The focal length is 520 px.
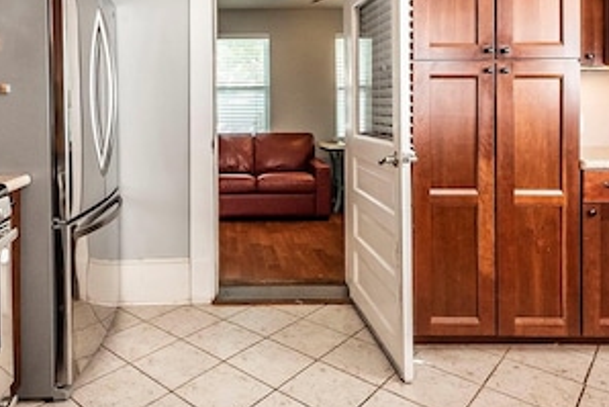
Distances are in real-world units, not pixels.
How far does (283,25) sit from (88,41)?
4.59m

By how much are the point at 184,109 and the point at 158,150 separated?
276mm

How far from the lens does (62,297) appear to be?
1866 millimetres

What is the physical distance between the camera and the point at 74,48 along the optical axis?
1.77 m

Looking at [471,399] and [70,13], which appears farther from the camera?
[471,399]

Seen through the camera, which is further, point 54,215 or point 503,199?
point 503,199

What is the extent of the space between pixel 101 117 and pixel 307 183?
3114 mm

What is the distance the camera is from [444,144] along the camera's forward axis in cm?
246

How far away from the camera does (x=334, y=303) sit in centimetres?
309

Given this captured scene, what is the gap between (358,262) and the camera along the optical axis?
9.49ft

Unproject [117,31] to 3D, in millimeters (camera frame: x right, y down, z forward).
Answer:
(-1033, -948, 2604)

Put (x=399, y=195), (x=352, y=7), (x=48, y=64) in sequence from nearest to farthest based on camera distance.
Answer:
(x=48, y=64) → (x=399, y=195) → (x=352, y=7)

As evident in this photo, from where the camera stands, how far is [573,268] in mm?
2669

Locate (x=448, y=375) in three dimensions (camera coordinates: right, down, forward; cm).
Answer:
(54, 66, 241)

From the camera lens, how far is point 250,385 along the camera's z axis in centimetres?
218

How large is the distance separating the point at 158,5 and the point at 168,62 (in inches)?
12.9

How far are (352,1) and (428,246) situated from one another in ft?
4.22

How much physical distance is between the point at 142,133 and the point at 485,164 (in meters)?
1.72

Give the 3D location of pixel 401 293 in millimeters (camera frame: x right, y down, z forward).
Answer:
(346, 326, 2227)

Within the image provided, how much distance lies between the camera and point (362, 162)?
2677 millimetres

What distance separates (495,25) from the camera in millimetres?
2398

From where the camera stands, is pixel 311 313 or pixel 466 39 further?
pixel 311 313

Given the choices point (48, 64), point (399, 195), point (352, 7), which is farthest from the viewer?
point (352, 7)
